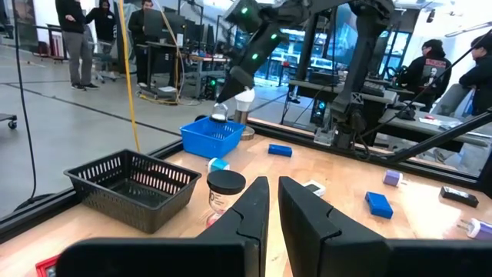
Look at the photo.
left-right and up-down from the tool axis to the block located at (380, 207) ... right by 0.23 metres and down by 0.21 metres
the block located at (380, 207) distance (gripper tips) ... 0.42 metres
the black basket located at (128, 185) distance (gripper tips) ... 0.38 metres
